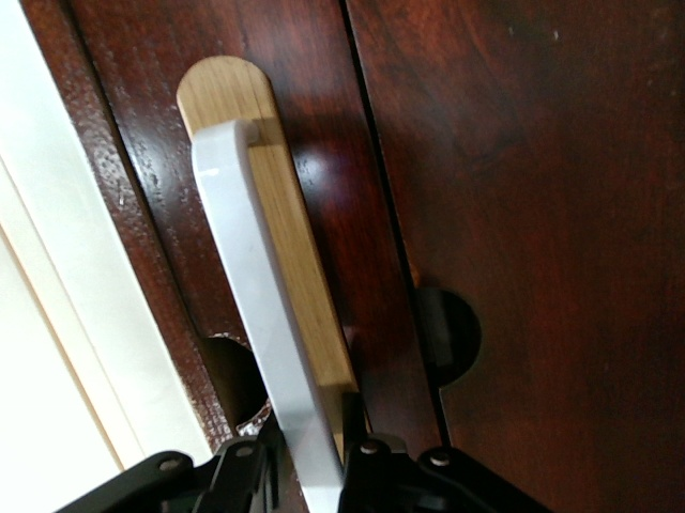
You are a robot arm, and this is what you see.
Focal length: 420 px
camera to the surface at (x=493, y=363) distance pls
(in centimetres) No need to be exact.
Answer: about 16 cm
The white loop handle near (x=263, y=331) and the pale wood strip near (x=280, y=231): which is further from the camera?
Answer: the pale wood strip
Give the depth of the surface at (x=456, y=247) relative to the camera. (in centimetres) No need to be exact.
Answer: about 14 cm
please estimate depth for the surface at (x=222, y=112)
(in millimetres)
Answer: about 129 mm
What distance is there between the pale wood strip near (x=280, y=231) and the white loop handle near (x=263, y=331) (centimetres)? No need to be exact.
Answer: about 4 cm
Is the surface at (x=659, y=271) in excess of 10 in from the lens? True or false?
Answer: false
